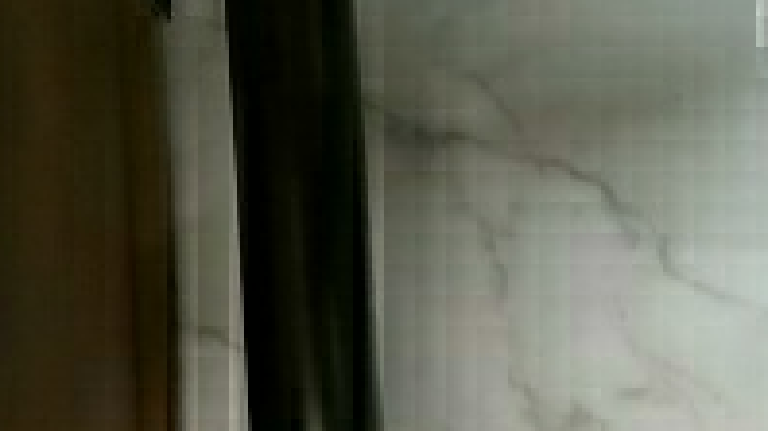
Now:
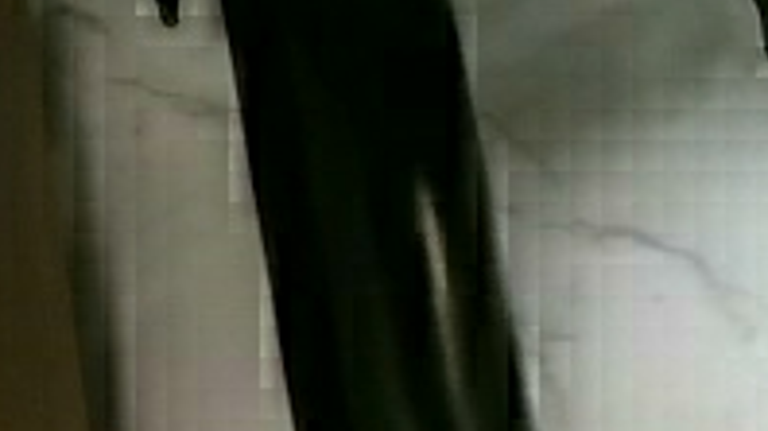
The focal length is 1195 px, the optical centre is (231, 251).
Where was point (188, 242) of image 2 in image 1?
hidden
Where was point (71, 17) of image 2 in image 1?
out of view
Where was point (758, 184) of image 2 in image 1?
[657, 137]
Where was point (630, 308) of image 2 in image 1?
[557, 217]
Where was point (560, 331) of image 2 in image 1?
[508, 232]
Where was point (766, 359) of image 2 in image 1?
[646, 259]
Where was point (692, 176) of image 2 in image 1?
[612, 128]
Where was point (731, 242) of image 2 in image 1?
[633, 177]
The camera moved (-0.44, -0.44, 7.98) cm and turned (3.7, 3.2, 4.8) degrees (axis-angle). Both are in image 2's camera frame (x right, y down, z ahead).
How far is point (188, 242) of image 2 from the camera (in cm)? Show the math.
Same point in image 1: hidden, so can't triangulate
Depth ≈ 19.8 cm
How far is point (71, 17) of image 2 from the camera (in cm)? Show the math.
Same point in image 1: out of view, so can't triangulate
Depth ≈ 20.9 cm
